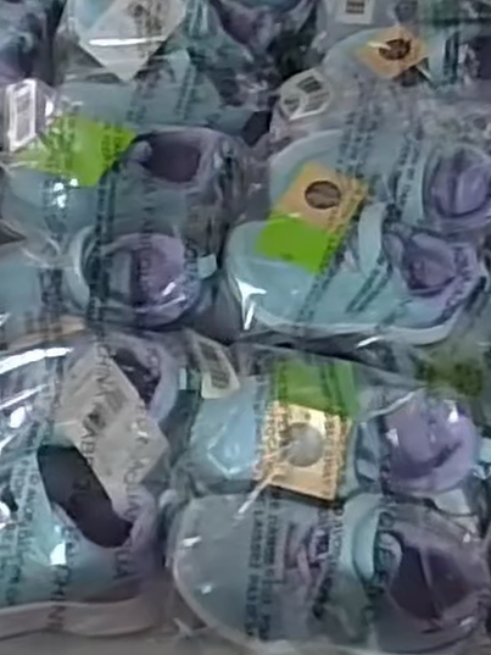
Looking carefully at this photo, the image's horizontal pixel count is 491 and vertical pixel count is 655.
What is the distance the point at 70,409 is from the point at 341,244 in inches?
7.91

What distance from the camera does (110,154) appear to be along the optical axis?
1.846 ft

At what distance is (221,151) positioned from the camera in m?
0.597

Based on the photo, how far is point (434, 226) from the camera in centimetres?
60.2

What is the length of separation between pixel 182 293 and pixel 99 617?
0.643 feet

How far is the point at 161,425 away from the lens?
51.9 centimetres

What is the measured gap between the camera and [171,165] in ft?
1.922

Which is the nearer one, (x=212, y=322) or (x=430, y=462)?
(x=430, y=462)

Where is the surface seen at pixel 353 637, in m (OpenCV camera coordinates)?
(0.053, 0.154, 0.473)

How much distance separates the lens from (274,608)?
0.465 m

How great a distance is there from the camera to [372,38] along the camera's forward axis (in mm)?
668

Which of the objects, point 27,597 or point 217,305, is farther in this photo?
point 217,305

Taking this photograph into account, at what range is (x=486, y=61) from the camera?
2.205 ft

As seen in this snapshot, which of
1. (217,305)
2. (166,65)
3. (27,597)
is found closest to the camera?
(27,597)

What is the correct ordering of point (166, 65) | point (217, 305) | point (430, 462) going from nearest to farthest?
point (430, 462), point (217, 305), point (166, 65)

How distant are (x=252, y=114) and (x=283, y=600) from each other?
1.153 ft

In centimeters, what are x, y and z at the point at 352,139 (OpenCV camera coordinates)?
(6.7, -11.8, 57.1)

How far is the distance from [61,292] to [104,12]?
23.6 cm

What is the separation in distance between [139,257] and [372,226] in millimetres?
148

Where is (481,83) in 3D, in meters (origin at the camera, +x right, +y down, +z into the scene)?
(0.171, -0.177, 0.664)

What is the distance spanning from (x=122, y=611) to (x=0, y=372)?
142 mm

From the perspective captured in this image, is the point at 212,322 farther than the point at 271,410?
Yes

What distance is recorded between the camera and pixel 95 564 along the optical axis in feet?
1.548
